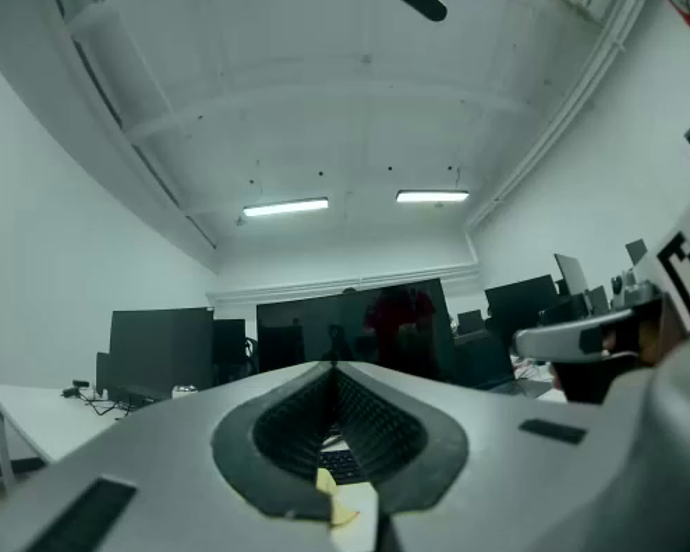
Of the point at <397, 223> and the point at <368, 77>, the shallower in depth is the point at <368, 77>.
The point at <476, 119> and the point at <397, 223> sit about 2.41 m from each other.
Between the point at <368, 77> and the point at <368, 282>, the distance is 3.16 m.
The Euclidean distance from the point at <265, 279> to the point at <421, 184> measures 3.39 m.
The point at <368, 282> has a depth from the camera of 3.93 m.
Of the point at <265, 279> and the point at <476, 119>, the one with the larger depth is the point at <265, 279>.
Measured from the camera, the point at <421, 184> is 3.48 m away.
